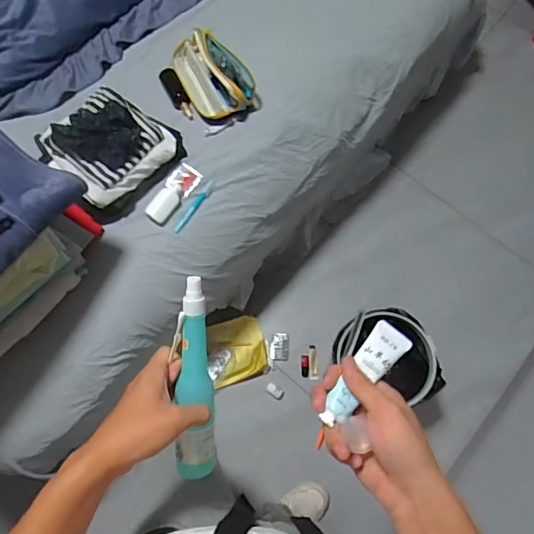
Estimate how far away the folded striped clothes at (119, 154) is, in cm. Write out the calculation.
Edges: (87, 202), (179, 132)
Actual span ≈ 25.0 cm
Span in the image = √((179 − 87)² + (202 − 132)²) = 116 px
Focal length ≈ 450 px
Depth = focal length × actual span / span in the image = 450 × 25.0 / 116 = 97.0 cm
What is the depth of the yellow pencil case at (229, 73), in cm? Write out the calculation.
Edges: (179, 44), (243, 110)
Actual span ≈ 21.5 cm
Span in the image = √((243 − 179)² + (110 − 44)²) = 92 px
Depth = focal length × actual span / span in the image = 450 × 21.5 / 92 = 105.2 cm
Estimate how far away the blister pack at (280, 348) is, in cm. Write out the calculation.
Edges: (279, 332), (279, 361)
Actual span ≈ 9.0 cm
Span in the image = 361 − 332 = 29 px
Depth = focal length × actual span / span in the image = 450 × 9.0 / 29 = 139.7 cm
